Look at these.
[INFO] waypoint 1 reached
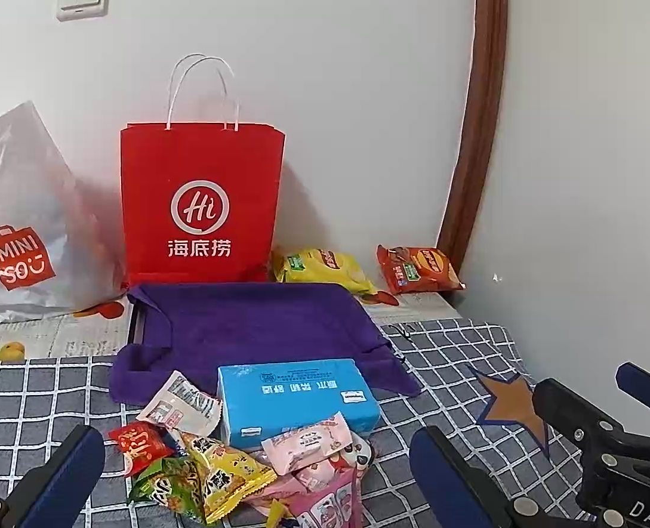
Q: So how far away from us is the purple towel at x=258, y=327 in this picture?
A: 0.520 metres
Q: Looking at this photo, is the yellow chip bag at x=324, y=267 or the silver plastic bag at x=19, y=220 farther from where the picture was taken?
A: the yellow chip bag
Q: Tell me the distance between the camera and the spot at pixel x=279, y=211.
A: 0.702 metres
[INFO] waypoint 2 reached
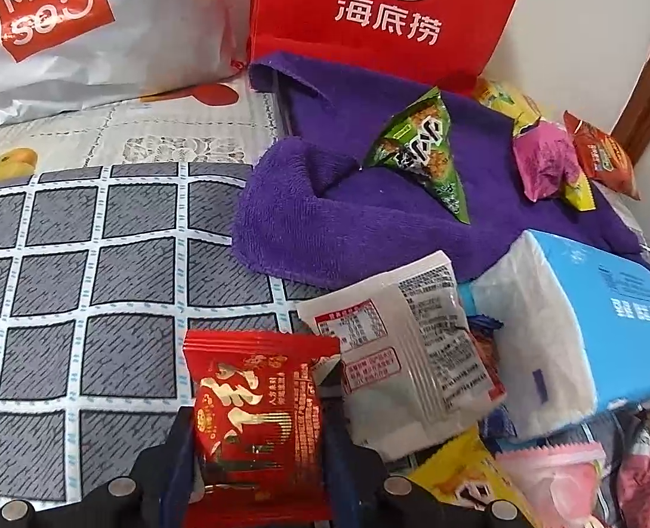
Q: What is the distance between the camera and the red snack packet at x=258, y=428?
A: 0.099 metres
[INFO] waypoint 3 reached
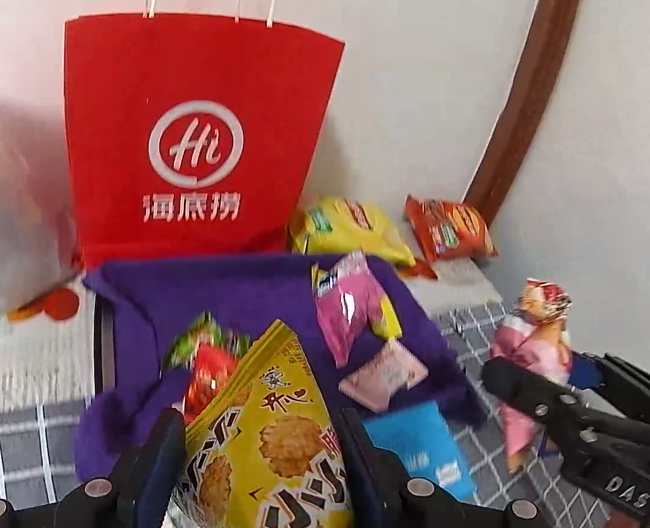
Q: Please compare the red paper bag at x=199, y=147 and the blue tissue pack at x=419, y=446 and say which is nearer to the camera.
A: the blue tissue pack
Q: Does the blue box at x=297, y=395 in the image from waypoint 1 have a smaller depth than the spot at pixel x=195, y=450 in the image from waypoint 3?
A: no
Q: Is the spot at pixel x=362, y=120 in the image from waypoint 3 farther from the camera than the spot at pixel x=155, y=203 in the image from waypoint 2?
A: yes
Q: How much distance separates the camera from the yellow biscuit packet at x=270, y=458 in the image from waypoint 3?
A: 0.082 metres
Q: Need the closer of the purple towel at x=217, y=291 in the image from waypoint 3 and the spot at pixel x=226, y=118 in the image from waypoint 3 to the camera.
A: the spot at pixel x=226, y=118 in the image from waypoint 3
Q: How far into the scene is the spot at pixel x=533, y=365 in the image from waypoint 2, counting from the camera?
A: 0.140 metres
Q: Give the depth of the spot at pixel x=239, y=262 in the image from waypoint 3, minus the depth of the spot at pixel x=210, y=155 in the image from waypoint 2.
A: 0.164 metres
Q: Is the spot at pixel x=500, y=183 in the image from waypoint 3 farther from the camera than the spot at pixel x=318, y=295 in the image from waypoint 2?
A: yes
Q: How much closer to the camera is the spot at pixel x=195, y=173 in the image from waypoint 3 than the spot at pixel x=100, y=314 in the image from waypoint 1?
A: 0.159 metres
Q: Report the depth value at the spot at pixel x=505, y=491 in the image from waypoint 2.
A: 0.095 metres
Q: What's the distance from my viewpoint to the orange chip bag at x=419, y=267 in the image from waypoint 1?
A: 0.760 metres
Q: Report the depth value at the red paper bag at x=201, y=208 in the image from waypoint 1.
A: 0.507 metres
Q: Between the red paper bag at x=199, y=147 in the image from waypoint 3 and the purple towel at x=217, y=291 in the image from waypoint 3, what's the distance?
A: 0.150 metres
